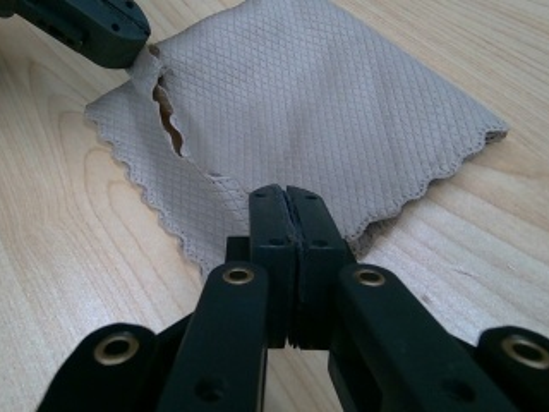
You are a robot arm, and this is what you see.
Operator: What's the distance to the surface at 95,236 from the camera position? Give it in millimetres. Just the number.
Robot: 136
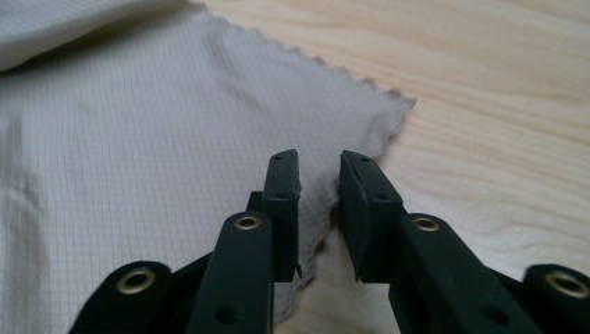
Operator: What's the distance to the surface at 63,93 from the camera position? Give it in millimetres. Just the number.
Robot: 149
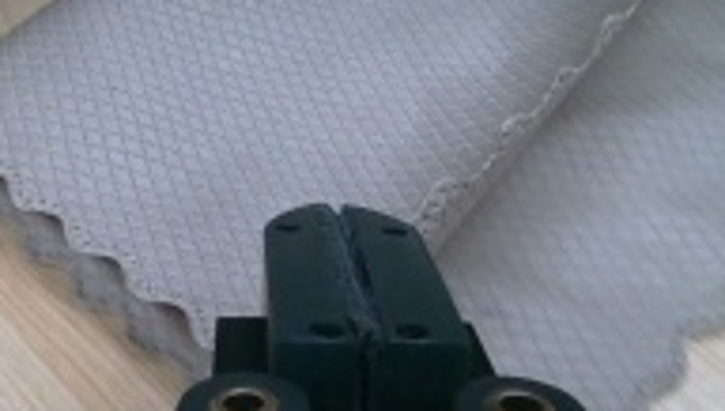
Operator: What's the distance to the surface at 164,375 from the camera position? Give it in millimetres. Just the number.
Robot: 124
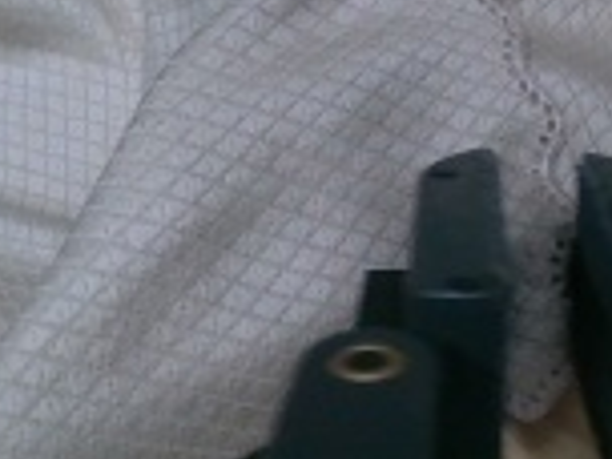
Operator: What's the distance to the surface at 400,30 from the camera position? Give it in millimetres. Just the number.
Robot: 113
